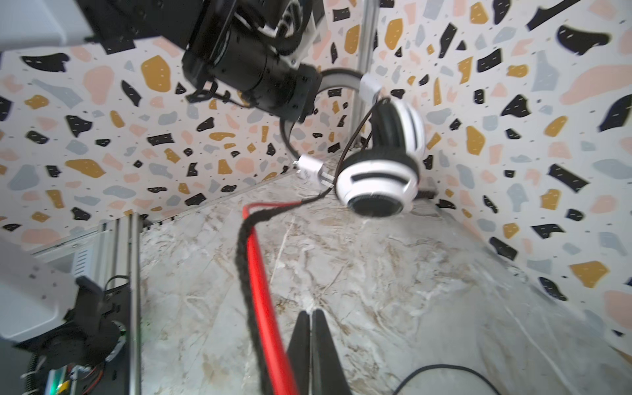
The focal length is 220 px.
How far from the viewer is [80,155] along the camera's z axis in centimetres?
47.8

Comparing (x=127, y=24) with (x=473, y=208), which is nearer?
(x=127, y=24)

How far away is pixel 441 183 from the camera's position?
0.597 metres

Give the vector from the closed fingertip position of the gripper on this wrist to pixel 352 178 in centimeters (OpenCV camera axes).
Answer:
(4.8, -6.9, 15.7)

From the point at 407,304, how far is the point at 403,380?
0.117 m

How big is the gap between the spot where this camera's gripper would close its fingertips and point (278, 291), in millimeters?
390

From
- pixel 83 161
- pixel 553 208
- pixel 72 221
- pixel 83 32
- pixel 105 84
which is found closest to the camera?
pixel 83 32

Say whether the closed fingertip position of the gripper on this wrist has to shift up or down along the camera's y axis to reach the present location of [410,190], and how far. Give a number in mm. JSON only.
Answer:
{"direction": "up", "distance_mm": 56}

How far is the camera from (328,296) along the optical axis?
1.465 feet

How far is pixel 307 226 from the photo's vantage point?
56.4cm

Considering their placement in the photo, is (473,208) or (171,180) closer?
(473,208)

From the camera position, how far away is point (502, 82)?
0.413m

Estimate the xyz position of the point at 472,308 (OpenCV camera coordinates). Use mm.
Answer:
(311, 204, 426)

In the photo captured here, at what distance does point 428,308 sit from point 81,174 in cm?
78.8

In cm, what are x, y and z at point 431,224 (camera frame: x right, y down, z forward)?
(30.6, 6.9, 56.3)

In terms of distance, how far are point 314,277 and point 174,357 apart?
278mm

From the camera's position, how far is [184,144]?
0.570 meters

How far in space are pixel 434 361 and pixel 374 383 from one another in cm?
10.9

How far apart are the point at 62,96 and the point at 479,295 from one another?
0.885 metres

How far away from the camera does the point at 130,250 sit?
524 mm

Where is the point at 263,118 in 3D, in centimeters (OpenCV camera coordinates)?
(-13.6, -20.7, 63.7)

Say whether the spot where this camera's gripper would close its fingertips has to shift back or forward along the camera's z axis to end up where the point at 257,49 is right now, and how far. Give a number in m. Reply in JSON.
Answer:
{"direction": "forward", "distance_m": 0.123}

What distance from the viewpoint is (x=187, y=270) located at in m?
0.488

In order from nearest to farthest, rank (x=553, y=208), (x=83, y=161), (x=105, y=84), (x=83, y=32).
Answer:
(x=83, y=32) < (x=553, y=208) < (x=105, y=84) < (x=83, y=161)

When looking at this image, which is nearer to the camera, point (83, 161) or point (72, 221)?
point (83, 161)

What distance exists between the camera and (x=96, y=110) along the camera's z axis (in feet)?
1.482

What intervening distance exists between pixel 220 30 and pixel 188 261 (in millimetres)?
464
